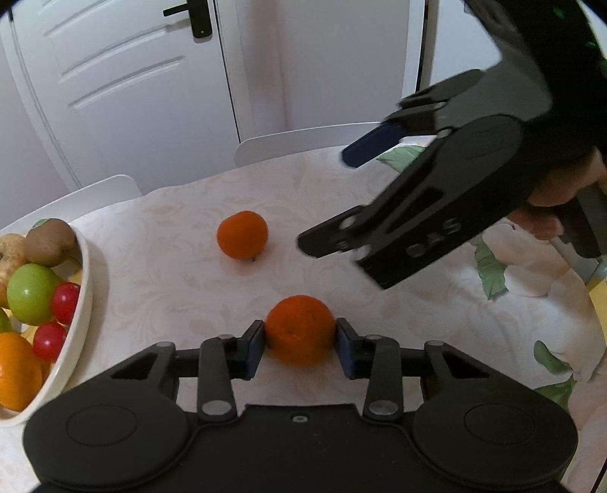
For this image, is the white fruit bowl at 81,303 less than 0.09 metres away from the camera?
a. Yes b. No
b
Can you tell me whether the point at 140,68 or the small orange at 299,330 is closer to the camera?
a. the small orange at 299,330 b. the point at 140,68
a
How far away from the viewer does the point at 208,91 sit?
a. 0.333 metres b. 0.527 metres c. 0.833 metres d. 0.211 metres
c
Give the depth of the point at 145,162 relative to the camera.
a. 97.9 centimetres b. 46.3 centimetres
a
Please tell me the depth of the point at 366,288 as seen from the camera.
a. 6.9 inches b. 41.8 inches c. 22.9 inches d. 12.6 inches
a
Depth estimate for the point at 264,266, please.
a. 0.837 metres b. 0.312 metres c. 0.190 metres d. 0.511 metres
c
